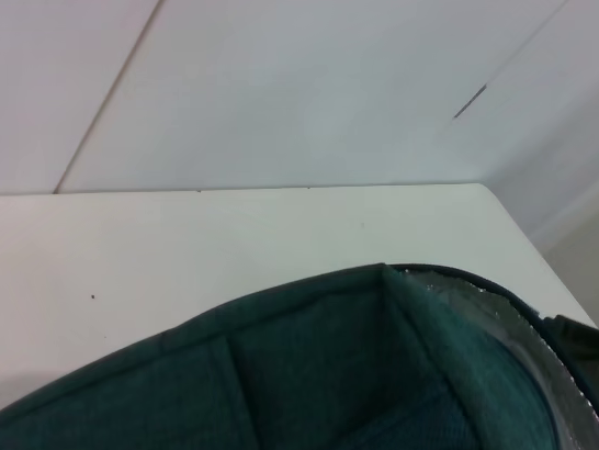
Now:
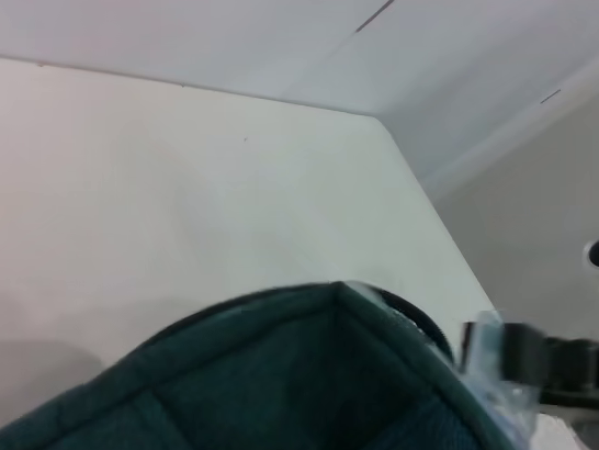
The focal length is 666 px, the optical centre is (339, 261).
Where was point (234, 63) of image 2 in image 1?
[349, 160]
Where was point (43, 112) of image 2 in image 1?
[205, 226]
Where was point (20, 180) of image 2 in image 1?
[194, 285]
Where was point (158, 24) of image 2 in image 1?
[288, 143]
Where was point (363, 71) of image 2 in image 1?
[464, 148]
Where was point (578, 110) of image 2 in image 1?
out of view
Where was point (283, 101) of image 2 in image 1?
[393, 183]
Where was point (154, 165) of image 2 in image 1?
[291, 257]
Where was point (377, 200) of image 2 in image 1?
[488, 262]
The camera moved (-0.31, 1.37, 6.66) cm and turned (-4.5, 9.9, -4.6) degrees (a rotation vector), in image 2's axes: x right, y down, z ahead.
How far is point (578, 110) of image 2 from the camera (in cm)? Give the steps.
In image 1: out of view, so can't triangulate
Depth by eye ≈ 140.4 cm
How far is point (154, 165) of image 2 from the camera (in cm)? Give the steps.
In image 1: (291, 257)
Lens distortion: small
With the camera's turn undone = (291, 257) rotated by (4.5, -9.9, 4.6) degrees = (175, 195)
Shift in y = 195 − 165 = 30 px
Pixels from centre = 195 − 261 = -66 px
Depth = (focal length × move down − pixels from centre × move ahead) ÷ shift = (666 × 1.37 − (-66) × 6.66) ÷ 30 = (912.42 − (-439.56)) ÷ 30 = 1351.98 ÷ 30 = 45.1 cm
